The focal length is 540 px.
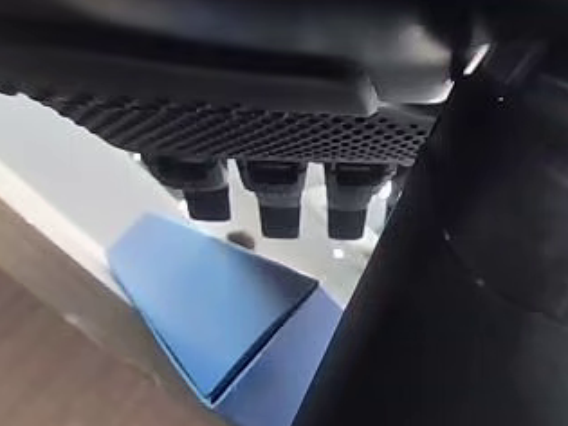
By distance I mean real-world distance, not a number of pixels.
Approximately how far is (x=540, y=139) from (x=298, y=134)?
0.152 ft

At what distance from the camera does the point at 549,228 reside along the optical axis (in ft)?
0.15

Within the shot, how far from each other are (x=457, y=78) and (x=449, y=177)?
0.033 ft

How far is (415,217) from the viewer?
0.06 meters

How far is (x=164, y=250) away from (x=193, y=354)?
2.50 inches

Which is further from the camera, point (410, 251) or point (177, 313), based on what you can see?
point (177, 313)

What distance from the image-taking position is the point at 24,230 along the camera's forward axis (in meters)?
0.19

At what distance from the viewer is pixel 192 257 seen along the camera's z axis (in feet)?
0.57

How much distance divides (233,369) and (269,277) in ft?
0.09

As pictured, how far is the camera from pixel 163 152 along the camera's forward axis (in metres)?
0.10

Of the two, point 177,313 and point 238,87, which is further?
point 177,313

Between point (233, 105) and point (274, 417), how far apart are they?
0.08 m

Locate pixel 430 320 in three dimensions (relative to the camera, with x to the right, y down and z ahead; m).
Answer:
(0.014, 0.011, 0.051)

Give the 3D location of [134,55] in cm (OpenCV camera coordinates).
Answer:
(-1.3, -1.4, 5.7)

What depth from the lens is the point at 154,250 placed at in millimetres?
196

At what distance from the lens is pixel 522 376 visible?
0.05m

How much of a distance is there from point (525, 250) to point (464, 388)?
0.049 feet

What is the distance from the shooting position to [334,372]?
0.06 metres

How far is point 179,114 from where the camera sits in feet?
0.27

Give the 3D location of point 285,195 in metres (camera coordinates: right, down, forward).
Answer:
(0.001, -0.004, 0.135)

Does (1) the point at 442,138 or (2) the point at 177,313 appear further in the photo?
(2) the point at 177,313
